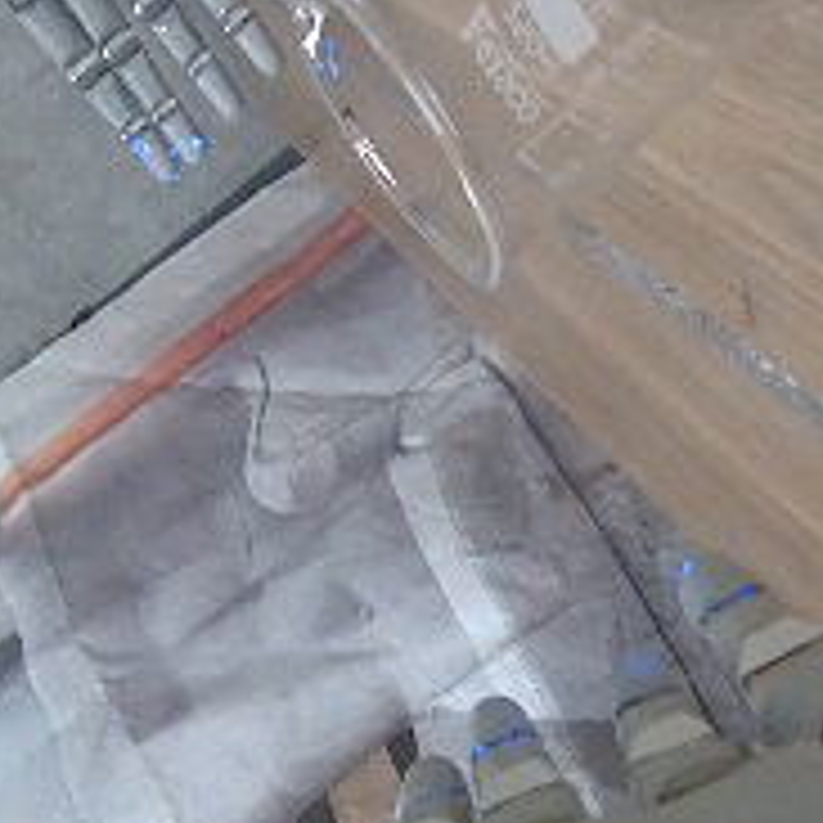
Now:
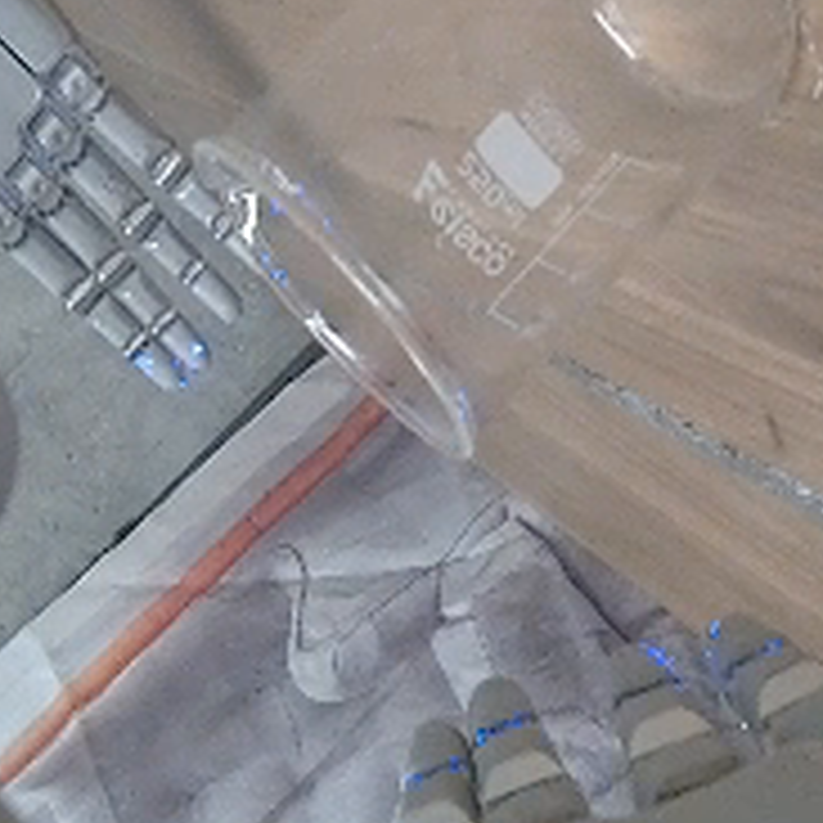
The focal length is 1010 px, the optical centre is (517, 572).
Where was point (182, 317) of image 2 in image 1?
[182, 107]
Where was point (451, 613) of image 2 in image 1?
[409, 443]
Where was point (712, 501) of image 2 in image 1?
[678, 364]
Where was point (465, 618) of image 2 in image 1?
[422, 449]
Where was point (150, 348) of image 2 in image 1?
[148, 135]
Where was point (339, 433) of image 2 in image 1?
[312, 248]
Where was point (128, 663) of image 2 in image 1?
[80, 450]
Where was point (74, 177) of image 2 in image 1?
out of view
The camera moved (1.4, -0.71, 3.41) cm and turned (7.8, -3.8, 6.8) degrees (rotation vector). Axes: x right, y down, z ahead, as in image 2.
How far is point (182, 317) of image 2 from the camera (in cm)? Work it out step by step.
In image 1: (182, 107)
Lens distortion: small, but non-square pixels can throw off triangulation
Depth ≈ 47.0 cm
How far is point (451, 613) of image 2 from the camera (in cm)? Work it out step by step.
In image 1: (409, 443)
Lens distortion: small, but non-square pixels can throw off triangulation
Depth ≈ 75.0 cm
